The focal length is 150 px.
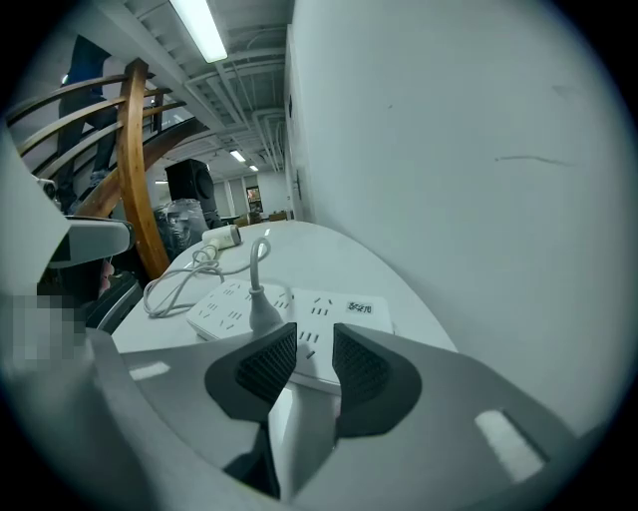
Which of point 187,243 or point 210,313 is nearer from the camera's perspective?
point 210,313

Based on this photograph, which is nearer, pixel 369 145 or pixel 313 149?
pixel 369 145

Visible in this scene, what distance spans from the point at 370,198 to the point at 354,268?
0.141m

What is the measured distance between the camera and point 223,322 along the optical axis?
133 millimetres

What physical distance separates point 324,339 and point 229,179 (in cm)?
436.7

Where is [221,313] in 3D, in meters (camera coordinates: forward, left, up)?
(0.144, 0.104, -0.068)

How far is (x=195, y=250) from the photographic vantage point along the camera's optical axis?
1.677 feet

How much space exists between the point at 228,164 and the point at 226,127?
55.79 inches

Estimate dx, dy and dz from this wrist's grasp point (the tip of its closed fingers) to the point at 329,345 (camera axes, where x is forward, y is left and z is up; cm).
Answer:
(0.1, -1.7, -2.1)

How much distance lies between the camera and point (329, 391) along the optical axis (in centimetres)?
9.0

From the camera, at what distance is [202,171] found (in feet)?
6.045

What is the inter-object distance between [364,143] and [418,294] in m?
0.279

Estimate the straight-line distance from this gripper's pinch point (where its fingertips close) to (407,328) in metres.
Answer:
0.110

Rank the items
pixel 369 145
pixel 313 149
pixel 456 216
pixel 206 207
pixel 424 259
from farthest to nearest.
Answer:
pixel 206 207 → pixel 313 149 → pixel 369 145 → pixel 424 259 → pixel 456 216

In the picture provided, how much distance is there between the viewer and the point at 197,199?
5.756 ft

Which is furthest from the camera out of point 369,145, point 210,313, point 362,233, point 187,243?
point 187,243

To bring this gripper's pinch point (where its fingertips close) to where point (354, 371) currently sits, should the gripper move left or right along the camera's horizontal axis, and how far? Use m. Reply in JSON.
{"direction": "right", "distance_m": 0.029}

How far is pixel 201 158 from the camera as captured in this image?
2.845m

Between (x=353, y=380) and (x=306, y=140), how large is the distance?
925mm

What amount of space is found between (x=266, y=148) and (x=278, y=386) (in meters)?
3.868

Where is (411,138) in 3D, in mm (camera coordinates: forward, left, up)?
(143, -118, 141)

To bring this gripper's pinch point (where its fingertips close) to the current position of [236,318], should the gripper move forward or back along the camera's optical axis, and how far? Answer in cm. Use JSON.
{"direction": "forward", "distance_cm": 3.1}

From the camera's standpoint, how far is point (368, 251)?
315 mm

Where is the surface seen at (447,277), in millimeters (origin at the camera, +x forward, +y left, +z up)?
(139, -148, -30)

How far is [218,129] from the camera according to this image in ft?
6.225

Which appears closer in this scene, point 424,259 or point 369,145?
point 424,259

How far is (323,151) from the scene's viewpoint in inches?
19.18
